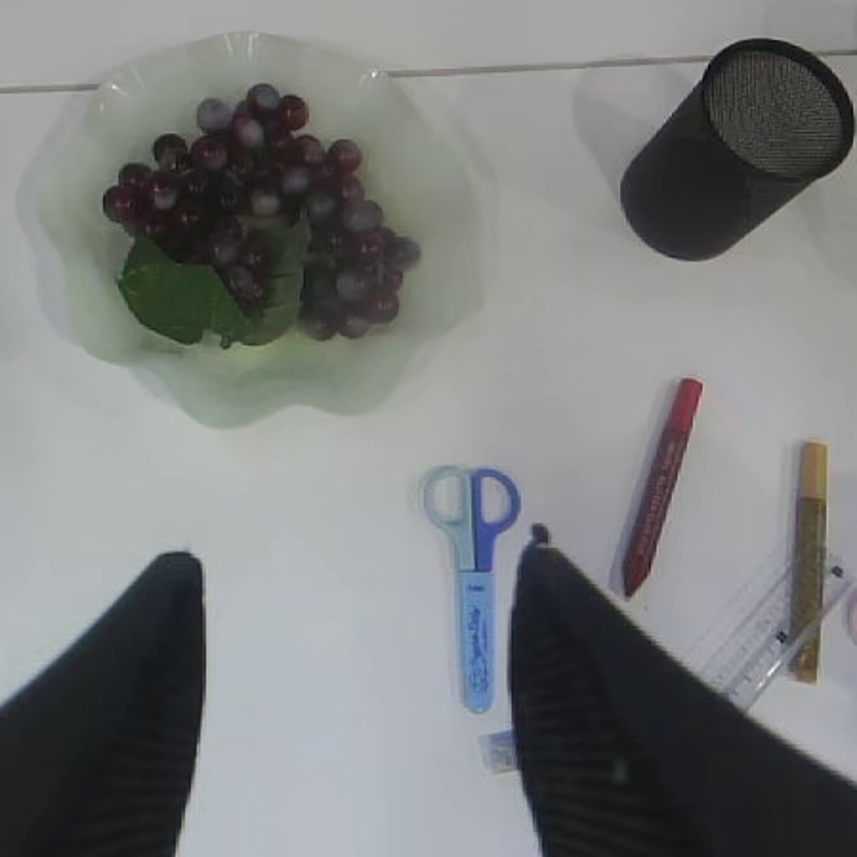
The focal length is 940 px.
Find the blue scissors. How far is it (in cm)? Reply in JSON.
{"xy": [466, 525], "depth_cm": 49.7}
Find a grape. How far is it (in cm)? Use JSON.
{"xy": [212, 113], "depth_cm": 47.6}
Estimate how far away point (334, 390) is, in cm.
48.7
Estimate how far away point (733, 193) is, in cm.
48.9
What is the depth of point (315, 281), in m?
0.49
